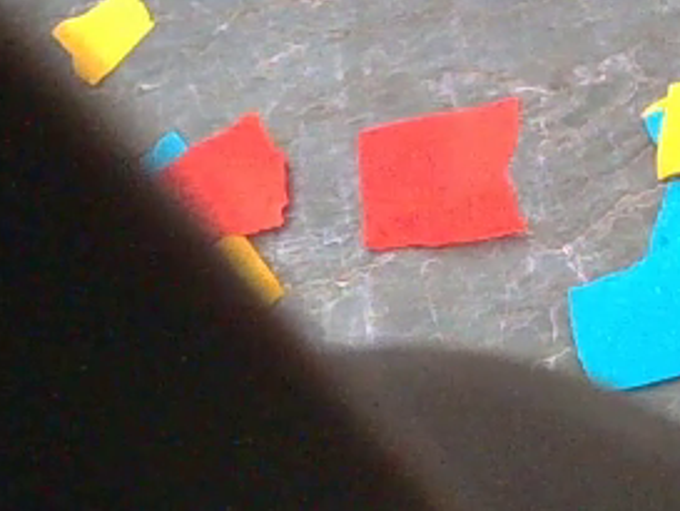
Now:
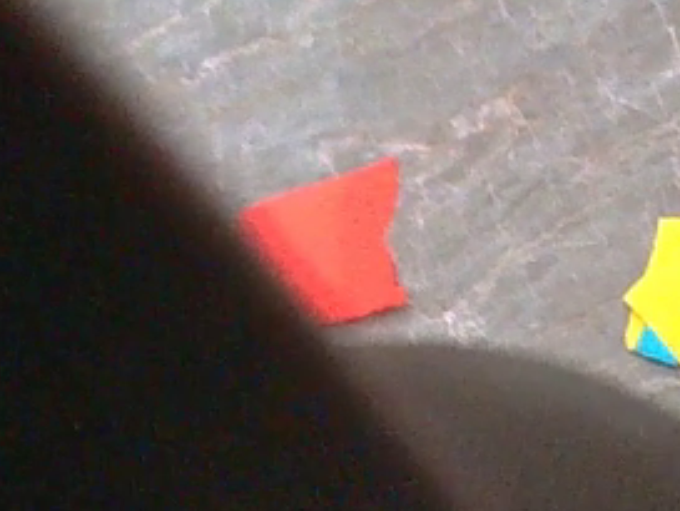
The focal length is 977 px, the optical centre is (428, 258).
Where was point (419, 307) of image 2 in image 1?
[538, 238]
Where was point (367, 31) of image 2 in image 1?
out of view
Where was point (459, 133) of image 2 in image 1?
[581, 81]
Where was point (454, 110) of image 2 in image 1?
[577, 60]
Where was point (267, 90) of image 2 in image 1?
[390, 19]
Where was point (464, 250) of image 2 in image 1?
[583, 190]
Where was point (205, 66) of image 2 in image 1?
out of view
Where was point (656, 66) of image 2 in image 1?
out of view
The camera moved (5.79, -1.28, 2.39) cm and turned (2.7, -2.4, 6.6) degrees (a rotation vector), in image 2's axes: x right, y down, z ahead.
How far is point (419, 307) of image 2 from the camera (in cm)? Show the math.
In image 1: (538, 238)
Lens distortion: small
With the camera's turn undone = (538, 238) rotated by (-2.7, 2.4, -6.6) degrees = (579, 269)
Parallax in x = 579 - 419 = 160 px
Pixels from centre = 579 - 428 = 151 px
Depth = (focal length · move right - pixels from centre · move ahead) / parallax = (977 · 5.79 - 151 · 2.39) / 160 = (5656.83 - 360.89) / 160 = 5295.94 / 160 = 33.1 cm
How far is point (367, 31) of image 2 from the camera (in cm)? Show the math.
In image 1: out of view, so can't triangulate
Depth ≈ 40.8 cm
